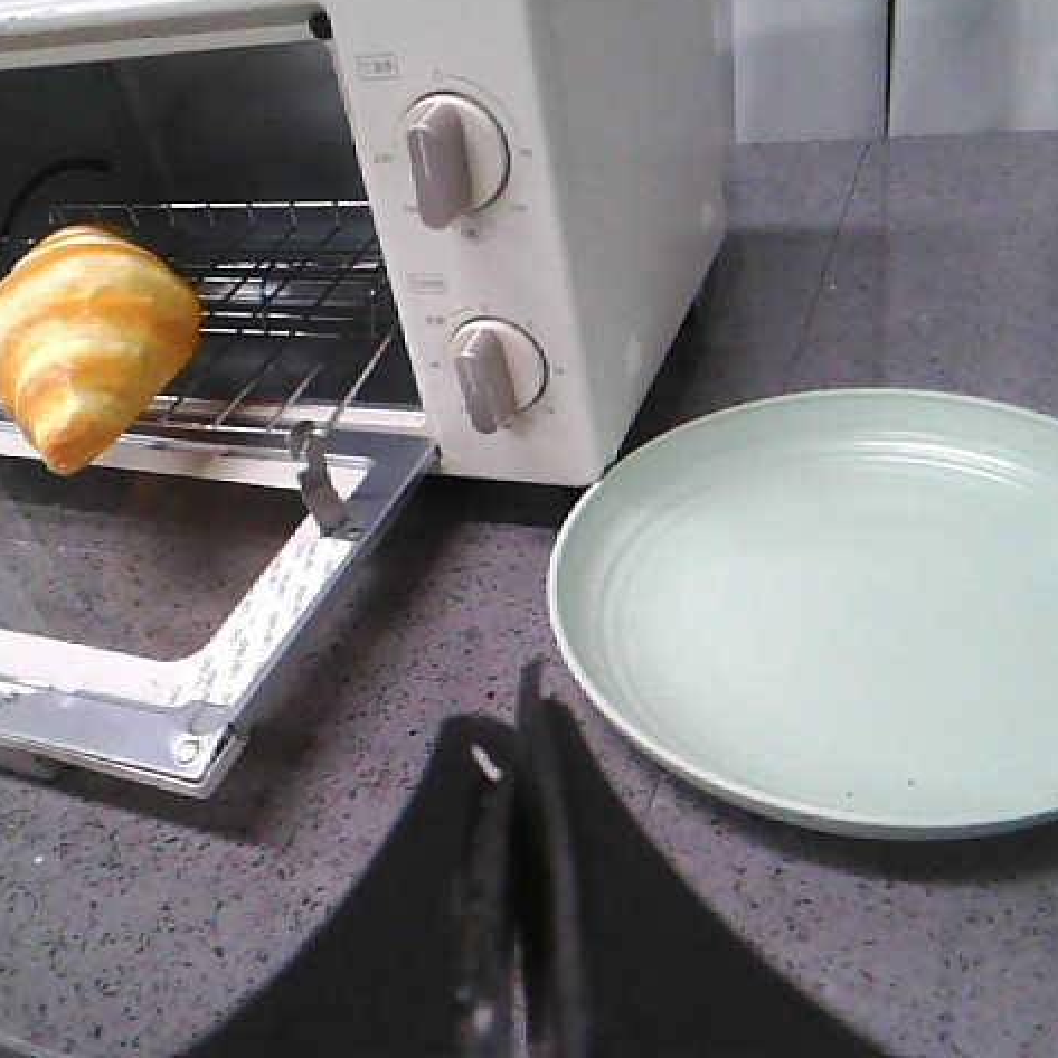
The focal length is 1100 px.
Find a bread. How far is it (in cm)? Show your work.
Position in the image: (86, 329)
Edge pixels: (5, 411), (159, 257)
Apparent span = √((159 - 5)² + (411 - 257)²) = 218 px
Actual span ≈ 7.7 cm
Depth = focal length × actual span / apparent span = 1100 × 7.7 / 218 = 38.9 cm
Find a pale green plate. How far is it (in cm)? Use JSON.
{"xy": [877, 611], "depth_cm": 35.1}
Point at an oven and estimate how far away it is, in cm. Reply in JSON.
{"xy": [435, 197], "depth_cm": 32.4}
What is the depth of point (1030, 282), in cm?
50.7
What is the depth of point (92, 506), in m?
0.489
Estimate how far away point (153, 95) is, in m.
0.604
